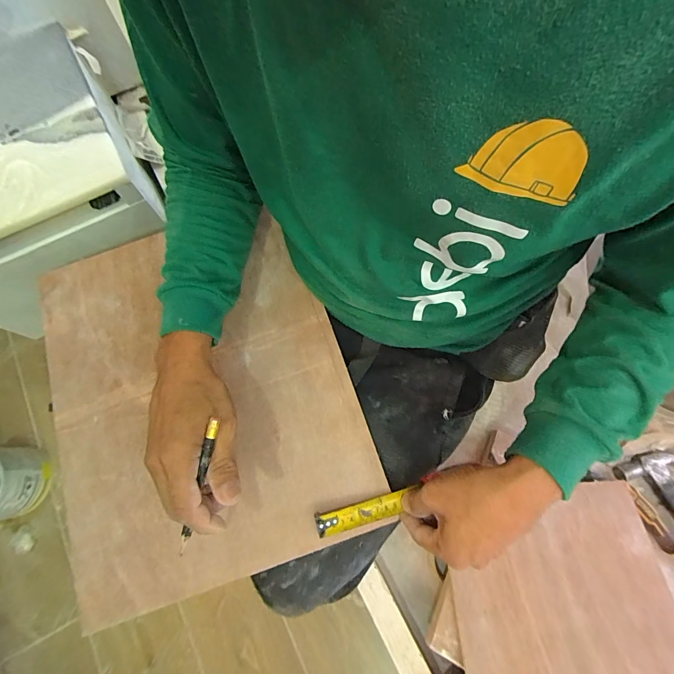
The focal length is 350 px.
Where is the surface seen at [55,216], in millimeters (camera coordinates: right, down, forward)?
(-403, -172, 502)

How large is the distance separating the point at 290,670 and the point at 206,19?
3.681 ft

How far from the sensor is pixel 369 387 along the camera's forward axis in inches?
17.14

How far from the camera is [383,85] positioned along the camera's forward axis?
195 mm

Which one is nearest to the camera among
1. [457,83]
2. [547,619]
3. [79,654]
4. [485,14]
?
[485,14]

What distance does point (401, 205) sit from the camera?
0.26 m

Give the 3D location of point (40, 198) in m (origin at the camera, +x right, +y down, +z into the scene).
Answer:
(-0.417, -0.194, 0.492)

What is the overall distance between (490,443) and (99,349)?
0.58 meters

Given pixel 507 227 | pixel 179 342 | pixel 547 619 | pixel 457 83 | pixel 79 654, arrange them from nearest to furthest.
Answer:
1. pixel 457 83
2. pixel 507 227
3. pixel 179 342
4. pixel 547 619
5. pixel 79 654

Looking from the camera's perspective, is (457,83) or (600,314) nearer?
(457,83)

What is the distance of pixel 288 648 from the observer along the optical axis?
2.664 feet

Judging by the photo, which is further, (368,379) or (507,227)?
(368,379)

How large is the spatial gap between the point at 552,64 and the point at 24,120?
0.72 meters

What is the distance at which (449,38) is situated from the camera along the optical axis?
15.7 cm

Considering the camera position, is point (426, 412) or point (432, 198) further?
point (426, 412)

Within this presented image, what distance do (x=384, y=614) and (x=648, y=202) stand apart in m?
0.52

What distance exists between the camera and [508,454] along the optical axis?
33.5 centimetres

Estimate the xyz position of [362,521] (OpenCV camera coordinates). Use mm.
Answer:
(28, 200, 381)

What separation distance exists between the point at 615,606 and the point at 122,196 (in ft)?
2.80

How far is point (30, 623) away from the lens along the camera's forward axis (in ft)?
2.71

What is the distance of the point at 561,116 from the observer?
6.68 inches

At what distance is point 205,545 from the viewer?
39.1 cm

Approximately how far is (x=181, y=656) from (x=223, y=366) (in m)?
0.81
